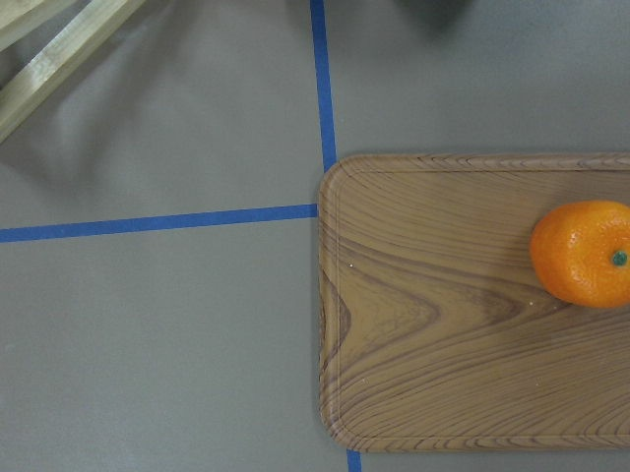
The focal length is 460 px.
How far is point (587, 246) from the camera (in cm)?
28.5
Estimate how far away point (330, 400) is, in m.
0.337
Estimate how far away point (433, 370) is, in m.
0.334
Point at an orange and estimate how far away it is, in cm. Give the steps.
Pixel: (583, 252)
Edges: (579, 202), (579, 305)
Size in pixels = 305 - 202 = 103 px
Actual size ≈ 6.8 cm
Depth = focal length · actual size / size in pixels = 460 · 6.8 / 103 = 30.4 cm
